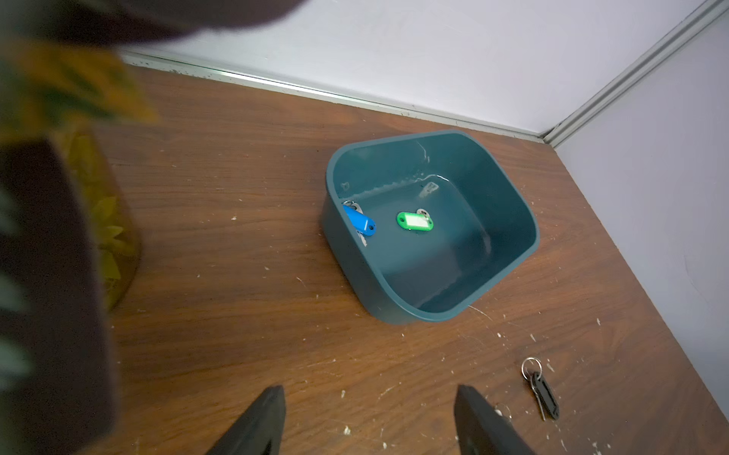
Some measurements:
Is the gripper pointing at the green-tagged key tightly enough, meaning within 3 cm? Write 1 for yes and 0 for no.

0

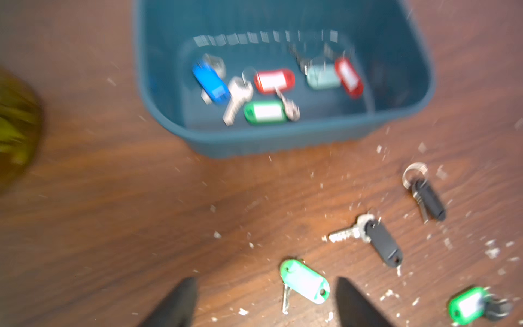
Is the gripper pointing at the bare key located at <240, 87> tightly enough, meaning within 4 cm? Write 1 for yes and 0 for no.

0

